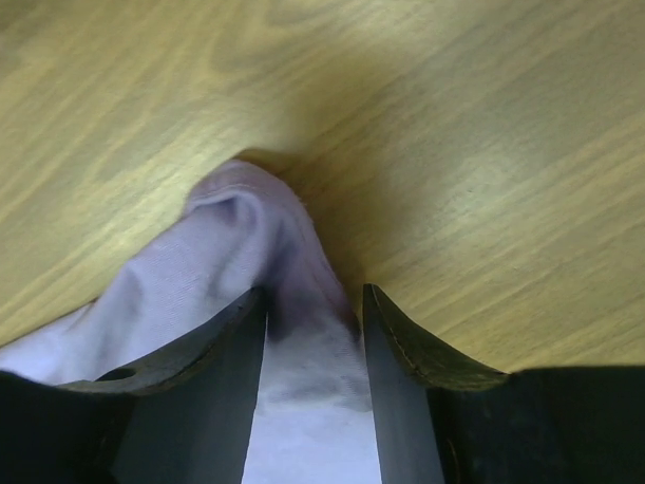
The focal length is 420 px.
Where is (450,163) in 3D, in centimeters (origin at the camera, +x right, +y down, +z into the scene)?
(4.3, -2.6, 13.9)

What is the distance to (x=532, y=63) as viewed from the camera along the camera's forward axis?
0.13 meters

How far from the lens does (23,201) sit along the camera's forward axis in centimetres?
15.2

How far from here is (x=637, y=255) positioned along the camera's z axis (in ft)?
0.48

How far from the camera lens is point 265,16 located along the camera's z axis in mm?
126

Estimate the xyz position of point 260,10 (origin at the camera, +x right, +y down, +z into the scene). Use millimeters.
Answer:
(-19, -70, 125)

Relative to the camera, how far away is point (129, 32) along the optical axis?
0.426 feet

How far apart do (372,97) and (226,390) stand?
0.316 feet

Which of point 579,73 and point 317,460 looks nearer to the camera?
point 579,73

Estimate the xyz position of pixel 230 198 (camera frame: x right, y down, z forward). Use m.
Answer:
(-0.030, -0.014, 0.139)

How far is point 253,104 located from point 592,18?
0.10 meters

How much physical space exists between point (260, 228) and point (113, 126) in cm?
6.0

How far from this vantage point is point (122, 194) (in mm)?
149

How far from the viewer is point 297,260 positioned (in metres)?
0.14

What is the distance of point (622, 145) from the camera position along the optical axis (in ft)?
0.44

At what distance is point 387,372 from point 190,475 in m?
0.04

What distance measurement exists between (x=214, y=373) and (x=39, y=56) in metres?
0.12

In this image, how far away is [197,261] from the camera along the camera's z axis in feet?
0.48

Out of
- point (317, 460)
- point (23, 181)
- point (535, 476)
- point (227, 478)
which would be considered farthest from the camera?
point (317, 460)

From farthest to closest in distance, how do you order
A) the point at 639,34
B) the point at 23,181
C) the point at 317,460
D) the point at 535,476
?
1. the point at 317,460
2. the point at 23,181
3. the point at 639,34
4. the point at 535,476

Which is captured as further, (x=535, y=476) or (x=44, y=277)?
(x=44, y=277)

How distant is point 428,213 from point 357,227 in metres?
0.03

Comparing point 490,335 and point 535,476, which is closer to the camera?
point 535,476
